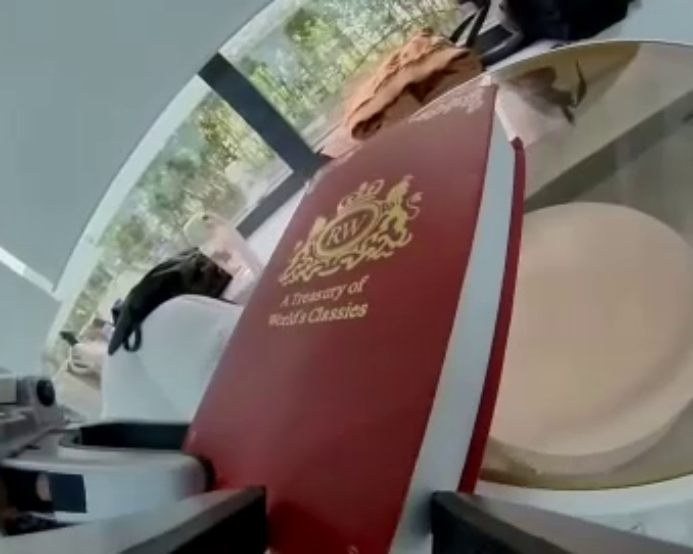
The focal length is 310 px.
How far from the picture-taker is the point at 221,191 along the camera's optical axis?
3.949 ft

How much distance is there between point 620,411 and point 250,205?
1020mm

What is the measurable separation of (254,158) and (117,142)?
0.545 meters

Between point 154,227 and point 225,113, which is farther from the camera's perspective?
point 154,227

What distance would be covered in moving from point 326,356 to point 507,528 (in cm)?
8.6

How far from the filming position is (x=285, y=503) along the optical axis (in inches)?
3.74

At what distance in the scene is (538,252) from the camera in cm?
50.8

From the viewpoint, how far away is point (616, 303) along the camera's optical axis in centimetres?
35.8

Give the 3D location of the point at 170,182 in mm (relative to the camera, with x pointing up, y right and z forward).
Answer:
(394, -684, 1133)

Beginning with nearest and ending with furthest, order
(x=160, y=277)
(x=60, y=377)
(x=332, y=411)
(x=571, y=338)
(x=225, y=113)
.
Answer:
(x=332, y=411) < (x=571, y=338) < (x=160, y=277) < (x=60, y=377) < (x=225, y=113)

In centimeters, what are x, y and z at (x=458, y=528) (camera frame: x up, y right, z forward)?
(-7.2, 3.4, 6.9)

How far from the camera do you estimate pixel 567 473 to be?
27.6 centimetres

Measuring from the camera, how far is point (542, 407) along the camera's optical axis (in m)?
0.334

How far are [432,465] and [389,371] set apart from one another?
35 millimetres

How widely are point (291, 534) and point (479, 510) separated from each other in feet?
0.226

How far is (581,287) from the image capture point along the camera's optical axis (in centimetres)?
41.2

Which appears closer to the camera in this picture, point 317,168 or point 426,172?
point 426,172

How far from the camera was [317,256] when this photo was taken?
15.3 centimetres

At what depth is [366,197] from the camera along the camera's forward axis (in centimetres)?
15.2

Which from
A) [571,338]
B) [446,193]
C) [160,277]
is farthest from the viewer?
[160,277]

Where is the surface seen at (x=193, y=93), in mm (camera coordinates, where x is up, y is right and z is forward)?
(481, -377, 708)

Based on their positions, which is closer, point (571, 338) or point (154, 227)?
point (571, 338)

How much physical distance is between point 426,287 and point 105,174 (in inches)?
36.47
